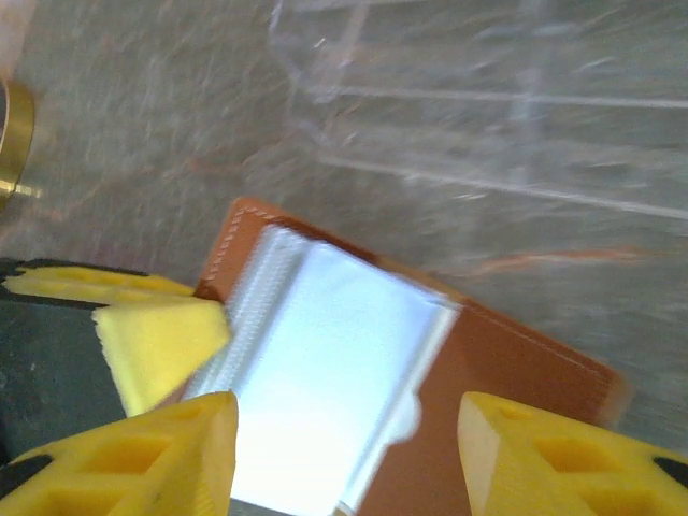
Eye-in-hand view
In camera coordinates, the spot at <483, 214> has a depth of 6.5 in.
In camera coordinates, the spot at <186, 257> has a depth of 9.8 in.
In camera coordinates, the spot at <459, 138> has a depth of 6.9 in.
